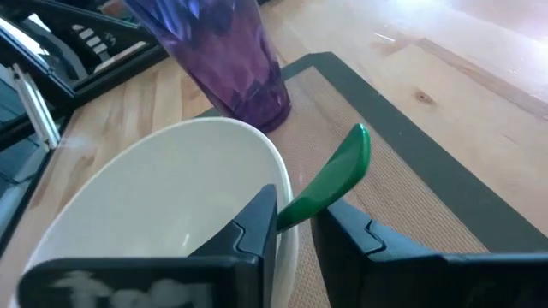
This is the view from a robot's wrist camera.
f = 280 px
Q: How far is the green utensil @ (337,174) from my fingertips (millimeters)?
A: Approx. 39mm
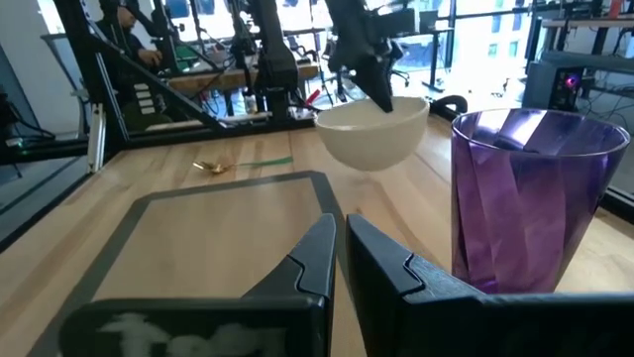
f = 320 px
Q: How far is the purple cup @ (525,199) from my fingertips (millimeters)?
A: Approx. 120mm
